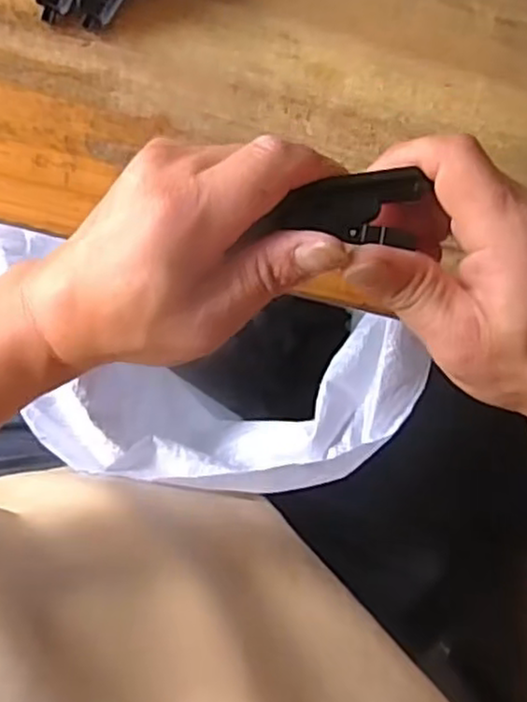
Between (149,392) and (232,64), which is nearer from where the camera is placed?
(232,64)

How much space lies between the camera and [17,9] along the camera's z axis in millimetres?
350

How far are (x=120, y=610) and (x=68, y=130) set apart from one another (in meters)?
0.231

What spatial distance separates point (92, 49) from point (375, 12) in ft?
0.505

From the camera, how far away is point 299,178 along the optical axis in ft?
0.812

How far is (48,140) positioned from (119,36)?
0.215ft

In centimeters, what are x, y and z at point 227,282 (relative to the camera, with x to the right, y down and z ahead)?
(-1.3, -2.6, 25.5)

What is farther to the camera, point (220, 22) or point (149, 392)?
point (149, 392)

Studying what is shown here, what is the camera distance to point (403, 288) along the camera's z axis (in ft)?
0.864

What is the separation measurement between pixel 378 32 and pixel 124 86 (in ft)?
0.465

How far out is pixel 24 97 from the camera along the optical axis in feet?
1.157

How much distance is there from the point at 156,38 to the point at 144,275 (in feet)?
0.591

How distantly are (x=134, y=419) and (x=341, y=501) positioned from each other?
15.9 cm

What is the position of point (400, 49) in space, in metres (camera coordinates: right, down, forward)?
(0.076, -0.168, 0.382)

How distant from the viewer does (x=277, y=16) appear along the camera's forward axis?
1.215 feet

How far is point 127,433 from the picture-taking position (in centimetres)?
49.6

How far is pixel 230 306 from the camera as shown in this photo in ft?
0.839

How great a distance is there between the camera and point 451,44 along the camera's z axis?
0.386 meters

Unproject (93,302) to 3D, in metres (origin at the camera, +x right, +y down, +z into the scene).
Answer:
(-0.061, -0.018, 0.259)

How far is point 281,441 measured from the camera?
51.2 cm

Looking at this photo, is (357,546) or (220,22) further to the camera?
(357,546)
